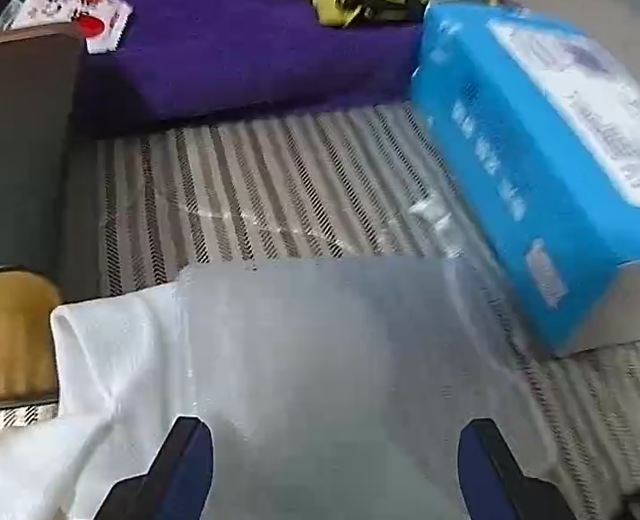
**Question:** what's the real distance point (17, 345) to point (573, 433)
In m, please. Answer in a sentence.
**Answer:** The distance from point (17, 345) to point (573, 433) is 0.171 meters.

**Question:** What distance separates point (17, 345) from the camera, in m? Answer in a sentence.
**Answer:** In this image, the depth of point (17, 345) is roughly 0.123 meters.

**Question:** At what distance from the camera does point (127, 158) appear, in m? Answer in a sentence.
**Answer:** The depth of point (127, 158) is 0.219 meters.

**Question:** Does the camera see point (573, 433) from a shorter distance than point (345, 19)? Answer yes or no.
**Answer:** Yes.

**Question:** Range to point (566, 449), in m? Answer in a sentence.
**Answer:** Looking through the camera, point (566, 449) is about 0.161 meters away.

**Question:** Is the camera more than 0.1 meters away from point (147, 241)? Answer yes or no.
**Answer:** Yes.

